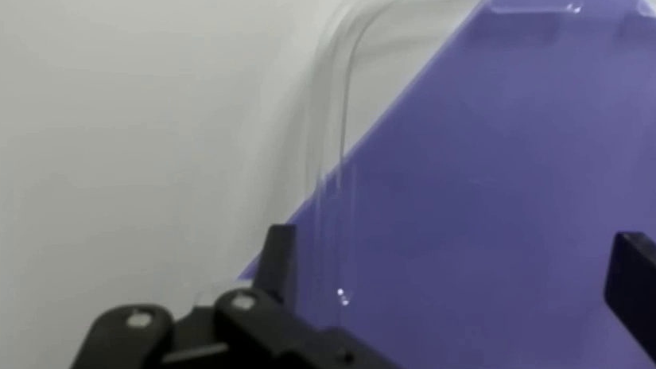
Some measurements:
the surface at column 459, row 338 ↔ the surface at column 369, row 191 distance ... 3 inches
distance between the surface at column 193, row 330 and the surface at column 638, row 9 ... 6 inches
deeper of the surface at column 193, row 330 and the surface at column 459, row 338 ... the surface at column 459, row 338
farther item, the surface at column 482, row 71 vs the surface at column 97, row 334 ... the surface at column 482, row 71
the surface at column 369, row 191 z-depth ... 7 inches
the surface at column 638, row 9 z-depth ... 7 inches
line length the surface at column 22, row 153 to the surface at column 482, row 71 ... 5 inches
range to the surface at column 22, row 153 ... 6 inches
